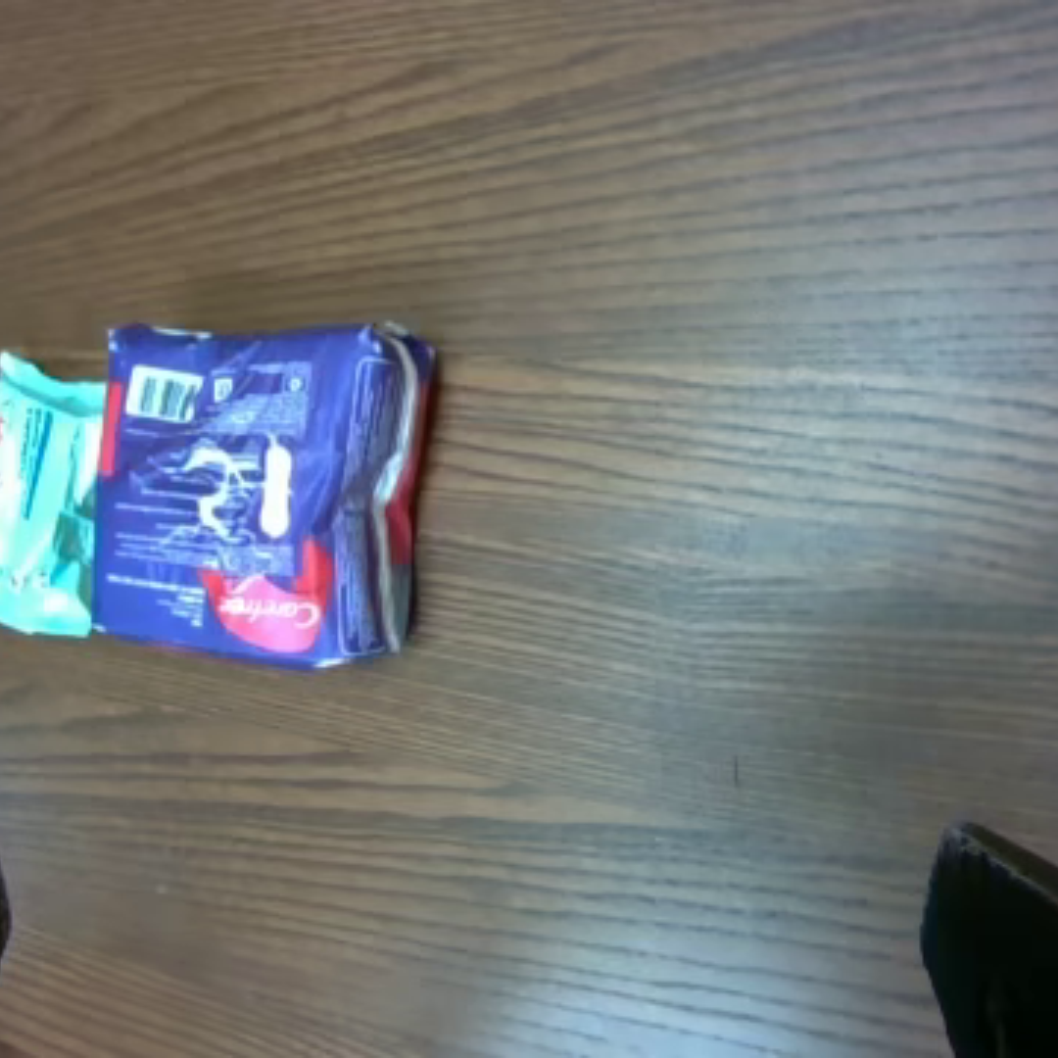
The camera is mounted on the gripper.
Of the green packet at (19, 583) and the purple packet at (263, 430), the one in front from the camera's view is the purple packet.
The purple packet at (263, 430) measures 12.2 cm across.
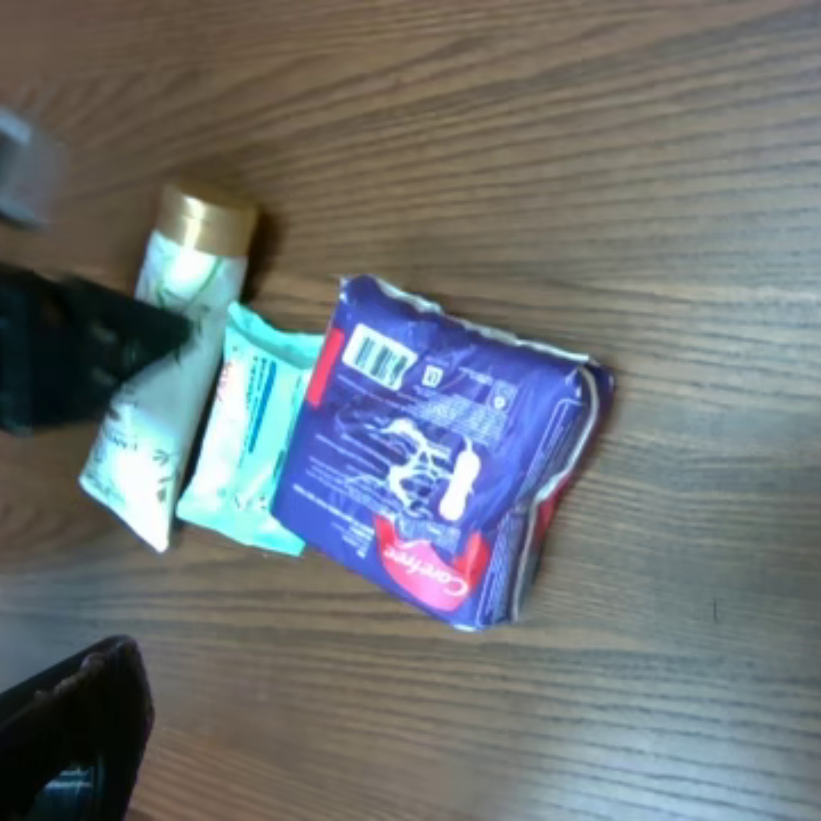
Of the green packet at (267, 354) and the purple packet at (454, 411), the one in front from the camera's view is the purple packet.
